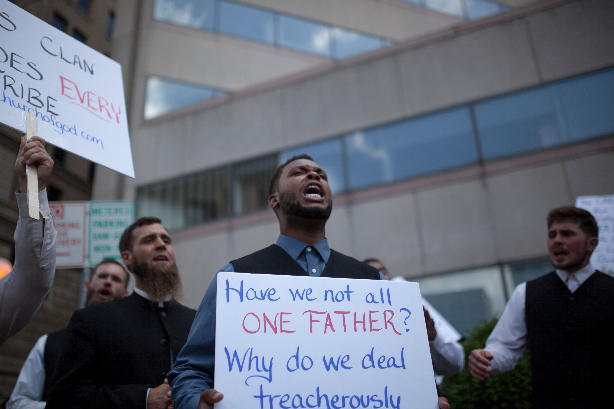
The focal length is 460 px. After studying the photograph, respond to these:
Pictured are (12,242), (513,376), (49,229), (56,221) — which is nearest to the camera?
(49,229)

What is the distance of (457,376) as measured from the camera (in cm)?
435

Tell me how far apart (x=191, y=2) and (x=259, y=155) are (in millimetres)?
7392

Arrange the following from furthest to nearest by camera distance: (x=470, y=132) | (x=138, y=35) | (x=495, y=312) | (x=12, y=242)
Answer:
1. (x=138, y=35)
2. (x=12, y=242)
3. (x=470, y=132)
4. (x=495, y=312)

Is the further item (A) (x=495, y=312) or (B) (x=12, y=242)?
(B) (x=12, y=242)

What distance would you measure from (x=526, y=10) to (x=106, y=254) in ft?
29.2

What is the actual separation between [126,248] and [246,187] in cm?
780

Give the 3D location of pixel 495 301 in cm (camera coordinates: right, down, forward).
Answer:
(328, 169, 809)

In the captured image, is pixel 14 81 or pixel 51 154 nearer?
pixel 14 81

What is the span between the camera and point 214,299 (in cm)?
186

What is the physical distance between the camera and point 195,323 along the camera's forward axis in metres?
1.86

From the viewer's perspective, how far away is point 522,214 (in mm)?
8188

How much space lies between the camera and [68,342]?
98.2 inches

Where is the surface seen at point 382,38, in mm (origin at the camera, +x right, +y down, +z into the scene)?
(2573, -5683, 15922)

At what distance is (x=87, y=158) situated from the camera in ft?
8.50

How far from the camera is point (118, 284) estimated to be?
386 cm

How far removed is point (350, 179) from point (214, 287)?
807 centimetres

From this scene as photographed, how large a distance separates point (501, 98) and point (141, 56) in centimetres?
1081

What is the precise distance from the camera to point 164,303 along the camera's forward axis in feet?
9.46

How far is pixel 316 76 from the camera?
10.9 m

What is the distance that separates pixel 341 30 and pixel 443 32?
248 inches

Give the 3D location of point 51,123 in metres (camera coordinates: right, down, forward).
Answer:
(-1.38, -0.44, 2.52)

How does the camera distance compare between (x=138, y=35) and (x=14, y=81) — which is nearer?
(x=14, y=81)
